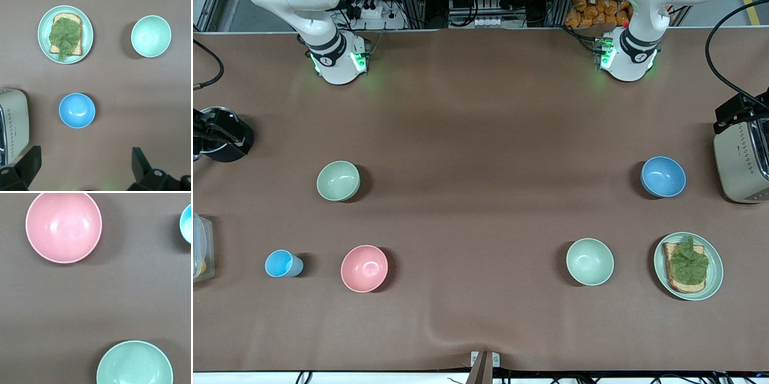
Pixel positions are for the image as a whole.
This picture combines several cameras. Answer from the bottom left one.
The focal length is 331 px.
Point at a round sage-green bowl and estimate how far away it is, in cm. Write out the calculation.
Pixel: (135, 377)
Opposite edges: (96, 378), (173, 378)
Span in the image = 173 - 96 = 77 px
Real span ≈ 14.1 cm
Distance = focal length · real span / span in the image = 331 · 14.1 / 77 = 60.6 cm
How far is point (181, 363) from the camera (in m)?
0.632
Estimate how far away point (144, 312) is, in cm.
63.0
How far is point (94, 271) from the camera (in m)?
0.630
